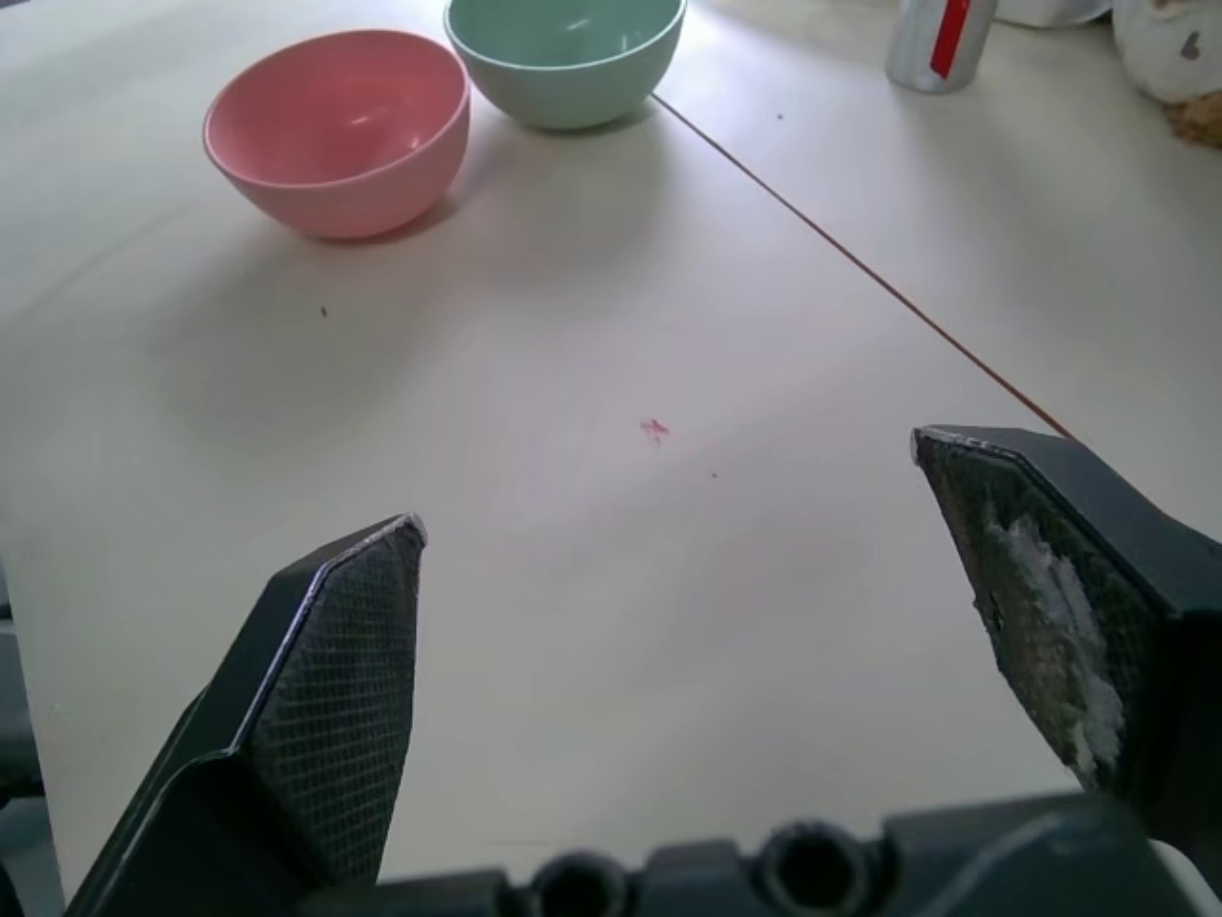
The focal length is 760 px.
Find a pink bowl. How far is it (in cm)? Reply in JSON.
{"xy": [340, 130], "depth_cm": 41.7}
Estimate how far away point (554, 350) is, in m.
0.330
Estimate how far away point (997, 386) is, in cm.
30.0
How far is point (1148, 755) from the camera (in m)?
0.062
